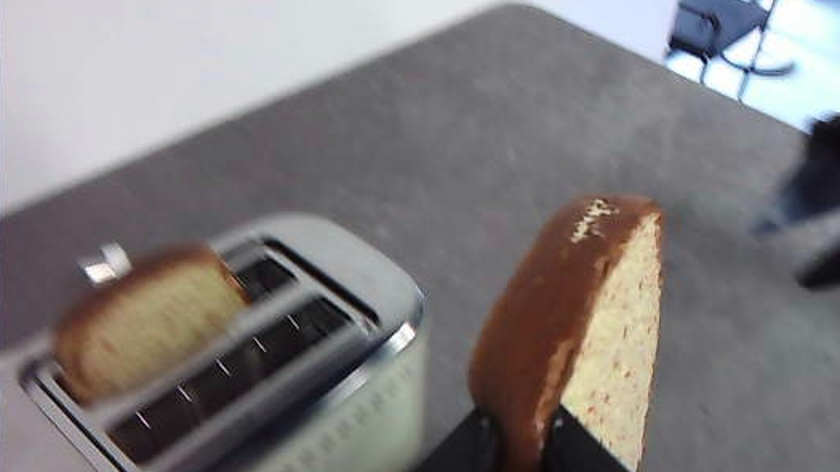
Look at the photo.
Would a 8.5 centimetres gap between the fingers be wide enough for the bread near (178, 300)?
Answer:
yes
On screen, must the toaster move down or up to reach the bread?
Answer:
up
